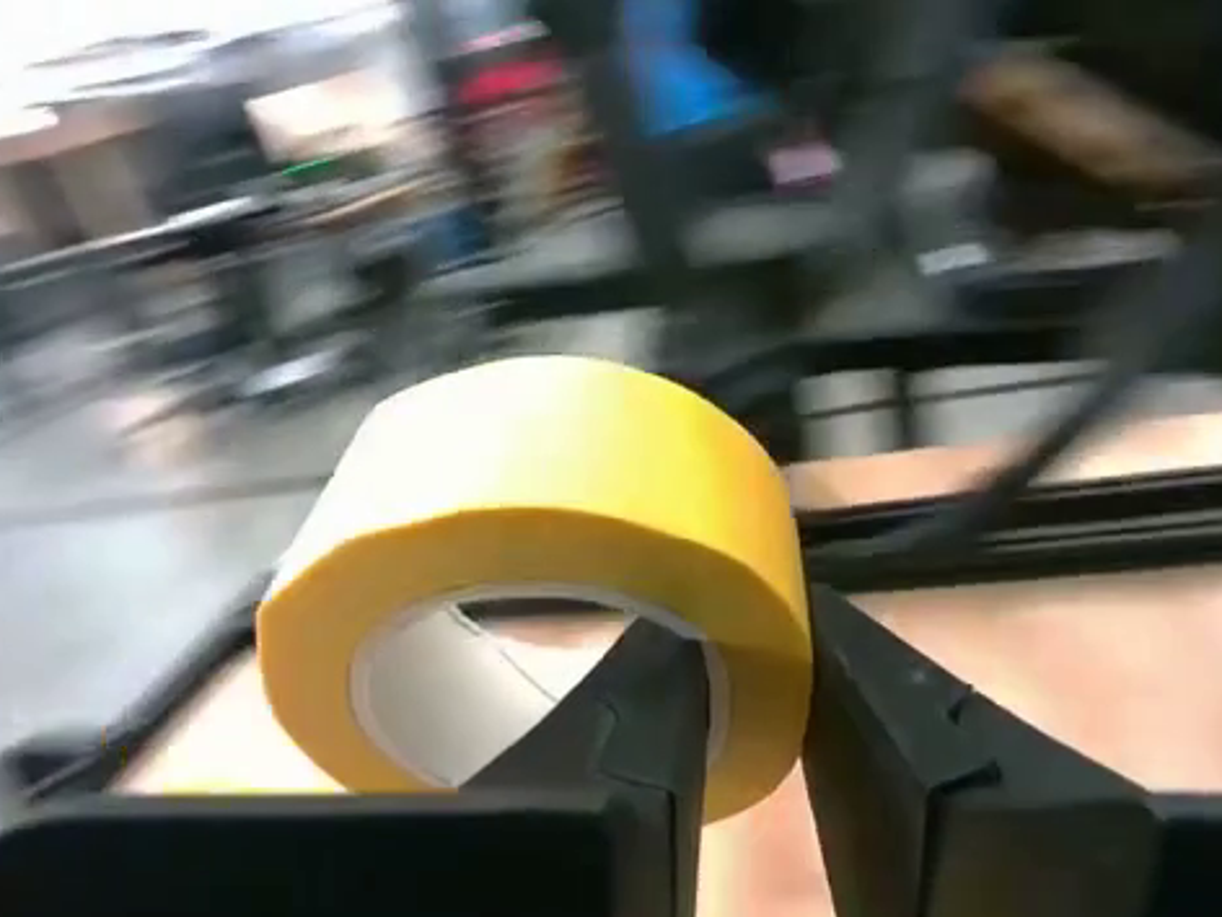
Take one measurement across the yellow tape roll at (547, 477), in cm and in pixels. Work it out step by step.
Physical size ~ 5.4 cm
Edge pixels: (286, 559), (804, 602)
Size in the image = sqrt((804 - 286)**2 + (602 - 559)**2) = 520 px
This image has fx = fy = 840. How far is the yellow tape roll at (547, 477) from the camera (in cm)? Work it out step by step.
Depth = focal length * physical size / size in the image = 840 * 5.4 / 520 = 8.7 cm
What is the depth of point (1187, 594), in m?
0.448
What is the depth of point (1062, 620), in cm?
45.1
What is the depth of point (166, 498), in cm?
355.7
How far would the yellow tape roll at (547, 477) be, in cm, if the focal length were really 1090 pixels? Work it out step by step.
Depth = focal length * physical size / size in the image = 1090 * 5.4 / 520 = 11.3 cm
